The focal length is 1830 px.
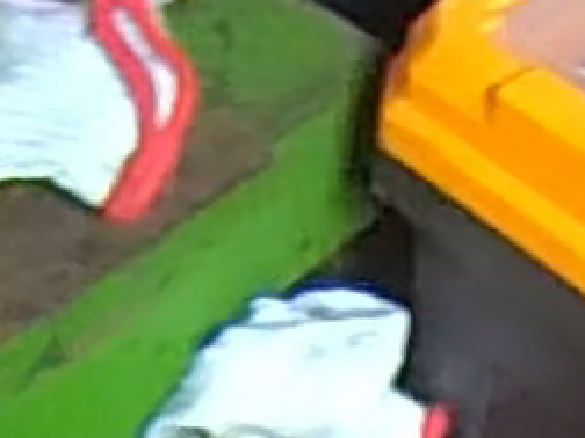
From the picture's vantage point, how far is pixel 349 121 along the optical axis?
68.8 centimetres

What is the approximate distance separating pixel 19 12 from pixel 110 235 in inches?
3.38

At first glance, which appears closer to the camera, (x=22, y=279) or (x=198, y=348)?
(x=22, y=279)

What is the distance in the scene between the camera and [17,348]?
22.06 inches

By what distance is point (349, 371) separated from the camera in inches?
26.40

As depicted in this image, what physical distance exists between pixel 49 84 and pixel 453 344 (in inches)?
7.57

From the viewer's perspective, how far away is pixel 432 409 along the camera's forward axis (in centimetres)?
71.6

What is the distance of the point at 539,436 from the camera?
67.9cm

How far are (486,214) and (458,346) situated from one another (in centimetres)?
9.8

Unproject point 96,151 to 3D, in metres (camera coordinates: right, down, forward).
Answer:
(-0.061, -0.021, 0.585)

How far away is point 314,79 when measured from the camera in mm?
670

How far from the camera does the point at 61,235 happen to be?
588 millimetres

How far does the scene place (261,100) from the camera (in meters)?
0.652

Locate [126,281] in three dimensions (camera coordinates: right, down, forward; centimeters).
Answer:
(-5.2, 2.0, 58.6)

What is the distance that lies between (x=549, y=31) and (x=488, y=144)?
2.38 inches

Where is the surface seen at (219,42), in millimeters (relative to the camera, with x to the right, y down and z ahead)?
(-27, -66, 684)

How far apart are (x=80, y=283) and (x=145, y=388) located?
83mm

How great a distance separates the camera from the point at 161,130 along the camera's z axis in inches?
23.40

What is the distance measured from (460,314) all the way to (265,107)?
106 mm
